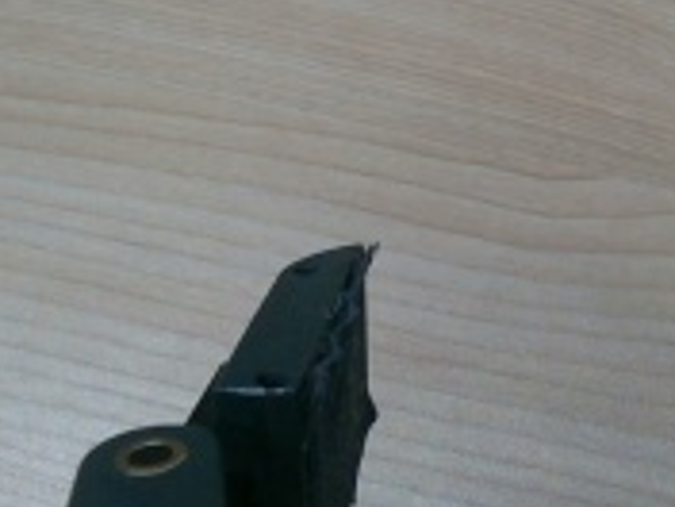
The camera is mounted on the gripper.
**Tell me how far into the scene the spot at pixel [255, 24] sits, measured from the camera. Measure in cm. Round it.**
21 centimeters.

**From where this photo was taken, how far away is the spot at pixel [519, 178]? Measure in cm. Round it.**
18 centimeters or so.

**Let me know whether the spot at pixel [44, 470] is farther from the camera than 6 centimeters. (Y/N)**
Y

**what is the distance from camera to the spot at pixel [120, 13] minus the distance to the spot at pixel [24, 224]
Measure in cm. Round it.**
4 centimeters, approximately.

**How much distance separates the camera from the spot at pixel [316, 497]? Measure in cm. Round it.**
Roughly 8 centimeters.

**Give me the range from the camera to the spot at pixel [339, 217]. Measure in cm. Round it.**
Estimated at 18 centimeters.

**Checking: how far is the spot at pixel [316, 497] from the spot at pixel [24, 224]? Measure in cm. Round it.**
Around 13 centimeters.

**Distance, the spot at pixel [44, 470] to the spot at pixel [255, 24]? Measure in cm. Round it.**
Just about 12 centimeters.

